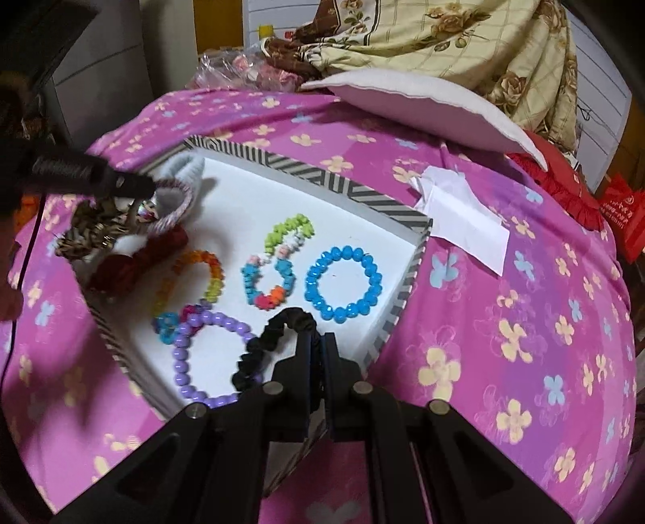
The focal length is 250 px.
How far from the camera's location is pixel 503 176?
28.4 centimetres

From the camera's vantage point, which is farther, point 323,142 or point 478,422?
point 323,142

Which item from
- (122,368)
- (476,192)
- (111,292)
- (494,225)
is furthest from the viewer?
(476,192)

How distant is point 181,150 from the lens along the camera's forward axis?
0.914 ft

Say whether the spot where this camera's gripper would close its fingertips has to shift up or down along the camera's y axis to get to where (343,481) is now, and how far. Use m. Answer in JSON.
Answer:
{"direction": "down", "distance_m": 0.087}

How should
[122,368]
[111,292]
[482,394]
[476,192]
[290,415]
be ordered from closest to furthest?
[290,415]
[122,368]
[482,394]
[111,292]
[476,192]

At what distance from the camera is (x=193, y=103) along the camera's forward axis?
496 millimetres

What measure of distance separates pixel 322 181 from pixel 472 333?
192mm

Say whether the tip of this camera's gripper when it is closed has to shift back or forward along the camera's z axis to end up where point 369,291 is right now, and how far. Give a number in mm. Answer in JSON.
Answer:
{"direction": "forward", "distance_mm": 50}

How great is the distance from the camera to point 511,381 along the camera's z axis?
140 millimetres

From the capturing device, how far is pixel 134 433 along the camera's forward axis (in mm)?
115

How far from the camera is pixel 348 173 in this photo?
0.930ft

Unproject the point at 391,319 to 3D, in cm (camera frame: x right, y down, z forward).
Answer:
(4.9, 2.6, 14.3)

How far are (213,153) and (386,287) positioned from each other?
278mm

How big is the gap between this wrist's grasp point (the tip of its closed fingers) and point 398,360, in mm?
66

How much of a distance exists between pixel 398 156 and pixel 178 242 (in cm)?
31.5

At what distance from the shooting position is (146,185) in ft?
0.448

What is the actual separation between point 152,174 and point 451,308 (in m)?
0.372

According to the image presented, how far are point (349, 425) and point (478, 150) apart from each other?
1.692 ft

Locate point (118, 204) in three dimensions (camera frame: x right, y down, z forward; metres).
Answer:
(-0.244, -0.090, 0.233)

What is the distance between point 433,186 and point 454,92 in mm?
220

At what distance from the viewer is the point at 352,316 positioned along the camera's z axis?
171mm

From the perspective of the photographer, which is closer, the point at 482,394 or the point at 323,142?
the point at 482,394

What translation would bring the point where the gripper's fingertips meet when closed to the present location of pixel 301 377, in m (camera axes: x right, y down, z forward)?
(-0.005, 0.002, -0.042)

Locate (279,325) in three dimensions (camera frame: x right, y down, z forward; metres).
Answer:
(-0.020, 0.031, 0.151)

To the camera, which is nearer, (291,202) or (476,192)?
(291,202)

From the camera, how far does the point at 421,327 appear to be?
0.550 feet
